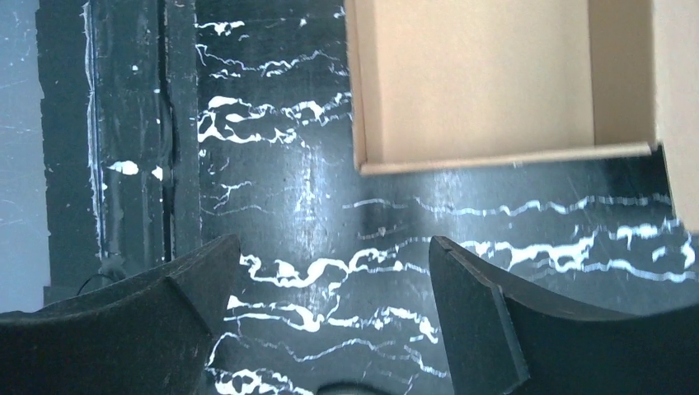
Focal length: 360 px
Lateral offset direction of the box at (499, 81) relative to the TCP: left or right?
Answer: right
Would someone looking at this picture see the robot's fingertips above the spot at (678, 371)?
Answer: yes
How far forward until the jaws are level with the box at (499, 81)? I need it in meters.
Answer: 0.167
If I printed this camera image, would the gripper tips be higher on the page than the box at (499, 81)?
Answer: no
